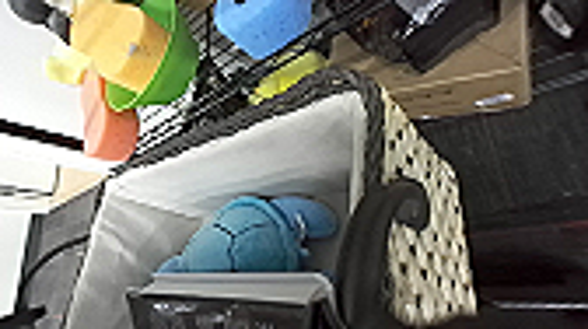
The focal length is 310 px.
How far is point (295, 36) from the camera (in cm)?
38.7
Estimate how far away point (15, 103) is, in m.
1.134
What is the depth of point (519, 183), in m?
0.673
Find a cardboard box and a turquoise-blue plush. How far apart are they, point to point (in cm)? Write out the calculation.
Cardboard box: at (477, 82), depth ≈ 46.3 cm
Turquoise-blue plush: at (260, 26), depth ≈ 35.3 cm
Offset across the image ≈ 32.3 cm
Depth offset = 46.3 - 35.3 = 11.0 cm
Distance = sqrt(offset across the image^2 + depth offset^2) = sqrt(32.3^2 + 11.0^2) = 34.1 cm
